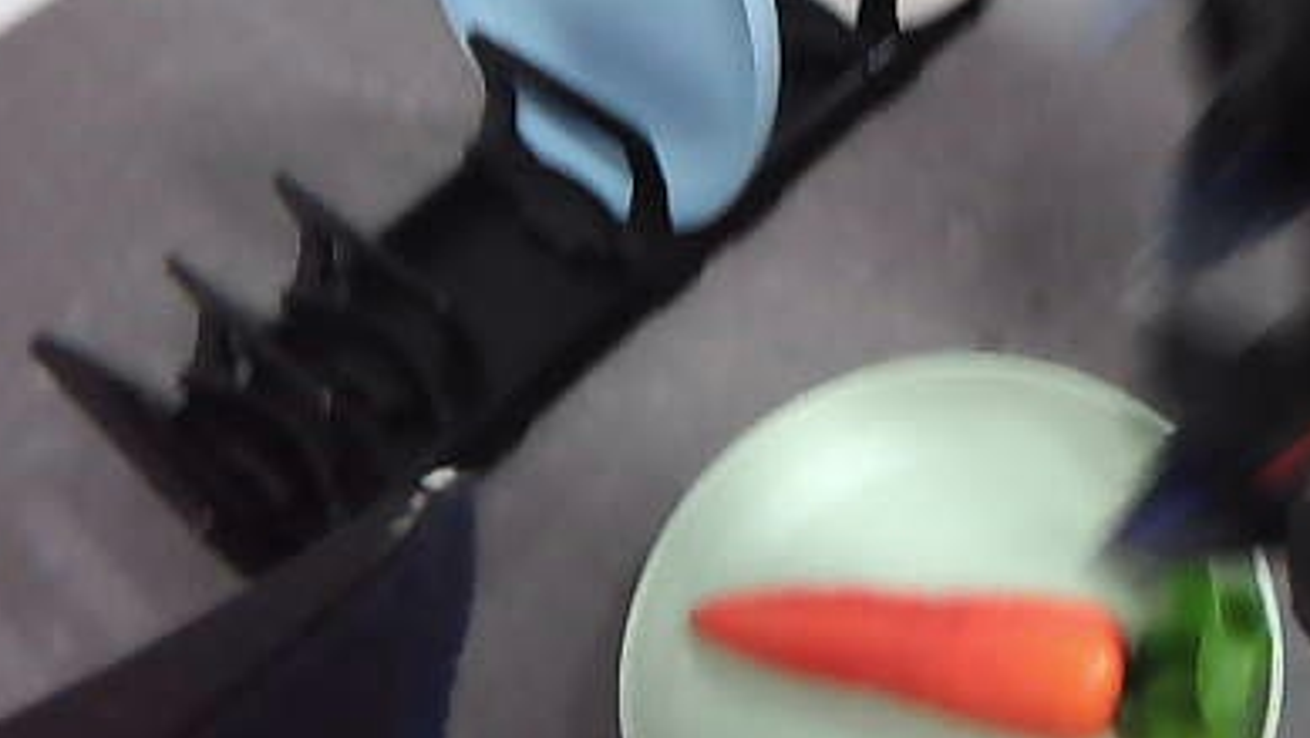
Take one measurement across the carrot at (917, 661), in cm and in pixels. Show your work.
Physical size ≈ 12.7 cm
Opposite edges: (727, 649), (1123, 674)
Size in the image = √((1123 - 727)² + (674 - 649)²) = 397 px
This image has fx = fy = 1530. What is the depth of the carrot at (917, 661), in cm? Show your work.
Depth = focal length · physical size / size in the image = 1530 · 12.7 / 397 = 48.9 cm
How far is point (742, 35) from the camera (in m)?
0.520
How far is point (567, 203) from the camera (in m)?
0.610
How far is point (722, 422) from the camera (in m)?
0.558
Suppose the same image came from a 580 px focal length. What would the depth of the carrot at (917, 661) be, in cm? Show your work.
Depth = focal length · physical size / size in the image = 580 · 12.7 / 397 = 18.6 cm
